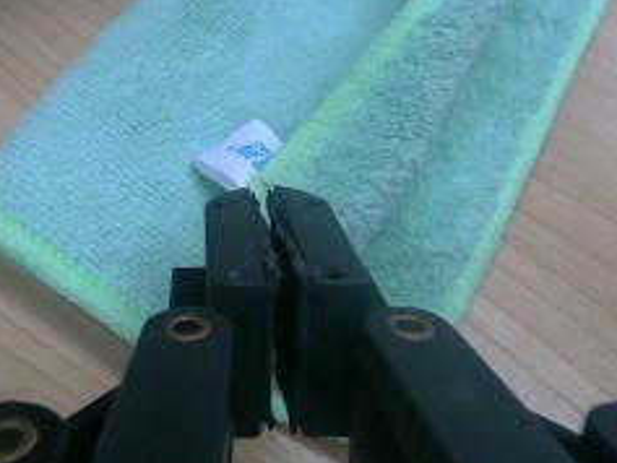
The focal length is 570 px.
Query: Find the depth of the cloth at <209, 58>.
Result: 6.6 in
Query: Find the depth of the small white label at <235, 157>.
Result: 5.7 in
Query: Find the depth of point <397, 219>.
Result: 5.6 in
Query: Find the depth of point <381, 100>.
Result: 5.6 in
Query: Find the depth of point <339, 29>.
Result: 7.0 in
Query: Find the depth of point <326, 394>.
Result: 3.1 in
